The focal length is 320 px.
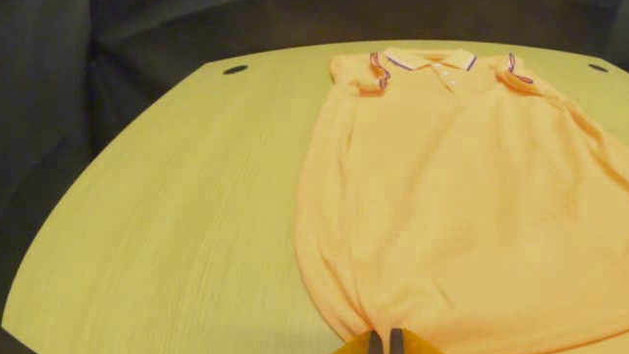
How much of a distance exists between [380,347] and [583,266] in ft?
0.507

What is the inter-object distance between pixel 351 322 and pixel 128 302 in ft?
0.577

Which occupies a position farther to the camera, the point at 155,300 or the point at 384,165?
the point at 384,165

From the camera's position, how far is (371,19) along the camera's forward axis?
668mm

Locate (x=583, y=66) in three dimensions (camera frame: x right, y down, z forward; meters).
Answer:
(0.628, -0.336, 0.506)

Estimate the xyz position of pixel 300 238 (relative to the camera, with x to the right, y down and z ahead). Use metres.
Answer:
(-0.011, 0.049, 0.218)

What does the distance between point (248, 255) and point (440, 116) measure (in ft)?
0.885

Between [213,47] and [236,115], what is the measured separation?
0.497 metres

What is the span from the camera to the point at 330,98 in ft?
1.347

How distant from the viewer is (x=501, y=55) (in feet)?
1.845

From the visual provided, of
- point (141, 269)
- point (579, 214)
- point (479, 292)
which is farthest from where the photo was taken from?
point (141, 269)

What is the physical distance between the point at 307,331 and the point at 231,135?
29.1 centimetres

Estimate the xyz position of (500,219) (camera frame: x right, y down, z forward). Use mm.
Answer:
(134, 34, 195)

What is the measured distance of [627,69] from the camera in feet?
1.831

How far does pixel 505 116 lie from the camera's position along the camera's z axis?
31.5 cm

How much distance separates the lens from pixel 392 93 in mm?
410

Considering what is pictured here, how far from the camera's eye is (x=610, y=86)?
40.4cm

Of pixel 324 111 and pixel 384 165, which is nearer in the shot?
pixel 384 165

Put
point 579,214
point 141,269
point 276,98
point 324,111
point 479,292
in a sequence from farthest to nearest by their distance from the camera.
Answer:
point 276,98
point 324,111
point 141,269
point 579,214
point 479,292

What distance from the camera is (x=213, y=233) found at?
9.53 inches

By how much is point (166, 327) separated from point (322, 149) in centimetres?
22.5

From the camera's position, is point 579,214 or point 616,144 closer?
point 579,214

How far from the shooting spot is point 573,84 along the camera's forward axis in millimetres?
410
